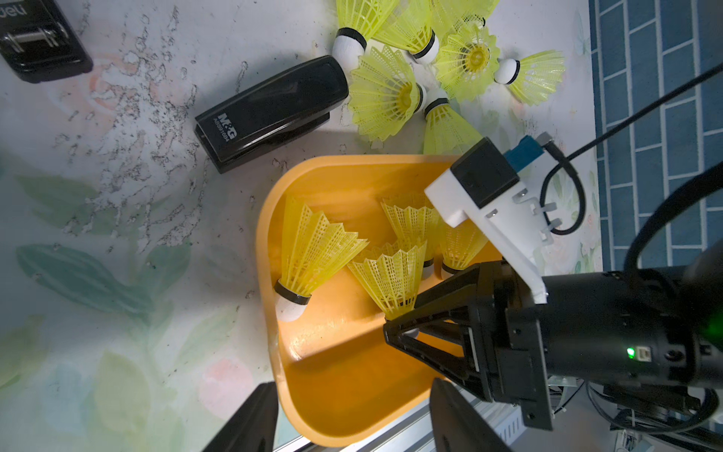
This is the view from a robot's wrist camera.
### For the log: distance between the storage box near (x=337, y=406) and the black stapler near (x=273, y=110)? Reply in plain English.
About 189 mm apart.

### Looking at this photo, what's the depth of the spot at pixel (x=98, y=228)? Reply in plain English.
147 mm, roughly.

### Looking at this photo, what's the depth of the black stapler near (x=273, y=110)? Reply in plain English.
The camera is 160 mm from the black stapler near (x=273, y=110).

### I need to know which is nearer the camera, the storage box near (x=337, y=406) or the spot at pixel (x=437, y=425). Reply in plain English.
the spot at pixel (x=437, y=425)

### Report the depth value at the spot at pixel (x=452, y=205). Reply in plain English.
The camera is 160 mm from the spot at pixel (x=452, y=205).

